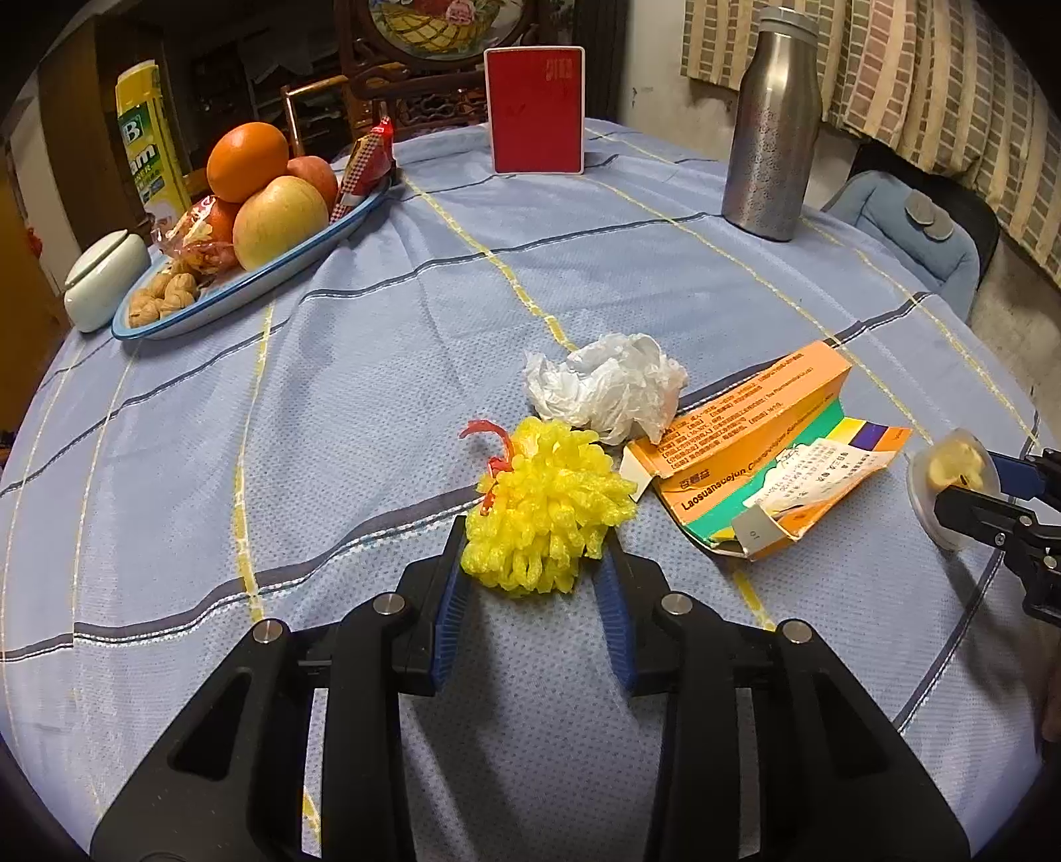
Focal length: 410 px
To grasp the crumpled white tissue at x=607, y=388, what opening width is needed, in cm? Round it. I'd put it at 6 cm.
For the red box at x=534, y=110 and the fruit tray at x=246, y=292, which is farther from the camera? The red box, by depth.
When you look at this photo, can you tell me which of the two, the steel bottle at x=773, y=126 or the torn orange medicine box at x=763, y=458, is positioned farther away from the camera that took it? The steel bottle is further away.
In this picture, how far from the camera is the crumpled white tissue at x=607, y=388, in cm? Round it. Somewhere near 13 cm.
